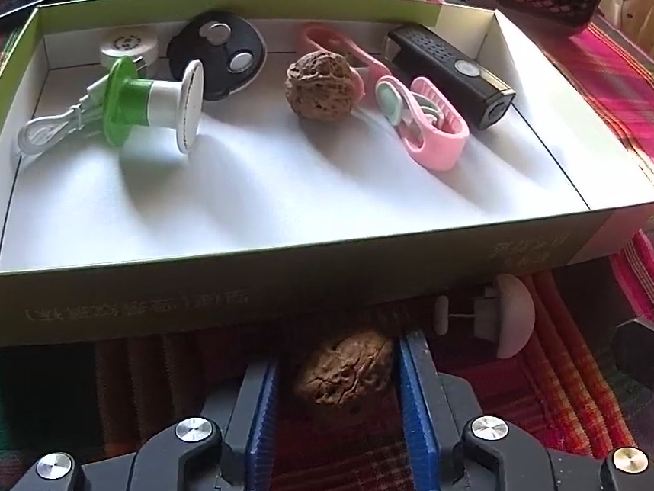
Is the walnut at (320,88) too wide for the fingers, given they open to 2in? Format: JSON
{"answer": false}
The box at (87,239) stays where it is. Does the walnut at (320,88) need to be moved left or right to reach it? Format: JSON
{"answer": "left"}
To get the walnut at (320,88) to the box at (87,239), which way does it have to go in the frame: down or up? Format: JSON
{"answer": "down"}
